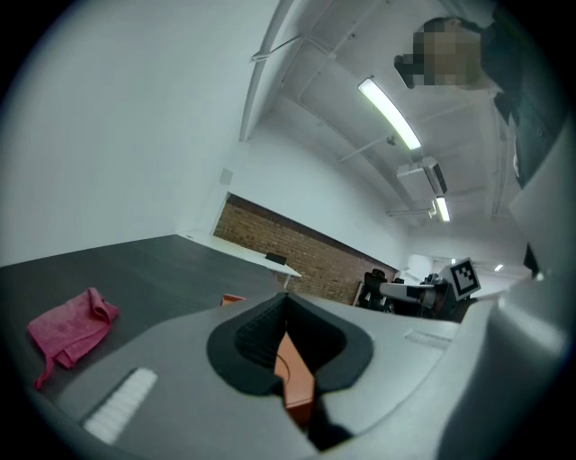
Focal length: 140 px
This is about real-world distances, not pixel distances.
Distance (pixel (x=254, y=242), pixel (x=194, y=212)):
98 cm
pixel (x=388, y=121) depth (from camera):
139 cm
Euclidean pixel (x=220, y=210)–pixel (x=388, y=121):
275 cm
